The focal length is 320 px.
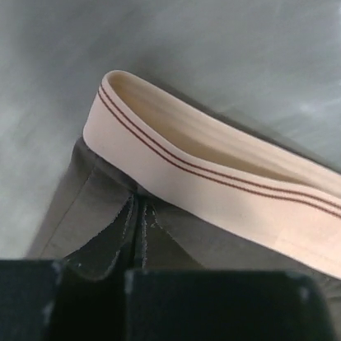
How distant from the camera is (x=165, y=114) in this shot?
0.405 feet

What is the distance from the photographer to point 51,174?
0.150 m

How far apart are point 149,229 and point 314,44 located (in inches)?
3.20

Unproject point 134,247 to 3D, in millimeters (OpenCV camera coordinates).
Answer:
(-10, 22, 90)

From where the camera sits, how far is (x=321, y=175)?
126mm

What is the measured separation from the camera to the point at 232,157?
0.418 feet

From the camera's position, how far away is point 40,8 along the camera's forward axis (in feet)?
0.377

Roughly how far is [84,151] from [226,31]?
0.246 ft

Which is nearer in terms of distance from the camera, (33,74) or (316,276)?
(33,74)

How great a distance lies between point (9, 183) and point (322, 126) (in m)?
0.143

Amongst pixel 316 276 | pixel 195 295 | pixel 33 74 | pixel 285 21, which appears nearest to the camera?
pixel 195 295

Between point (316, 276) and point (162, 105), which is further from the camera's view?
point (316, 276)

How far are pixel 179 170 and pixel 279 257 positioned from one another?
62mm

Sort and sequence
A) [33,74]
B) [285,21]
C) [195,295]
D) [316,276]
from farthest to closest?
[316,276]
[33,74]
[285,21]
[195,295]

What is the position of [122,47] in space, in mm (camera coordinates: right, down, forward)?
(-18, -45, 117)

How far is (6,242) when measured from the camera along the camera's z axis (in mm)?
179

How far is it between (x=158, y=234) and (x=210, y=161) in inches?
1.66

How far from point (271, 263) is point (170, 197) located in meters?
0.056

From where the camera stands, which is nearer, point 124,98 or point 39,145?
point 124,98

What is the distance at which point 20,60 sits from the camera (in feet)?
0.413

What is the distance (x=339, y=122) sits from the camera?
4.65 inches

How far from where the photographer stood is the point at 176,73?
119 millimetres

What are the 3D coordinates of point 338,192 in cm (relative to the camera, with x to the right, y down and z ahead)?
(6.5, 0.8, 12.7)
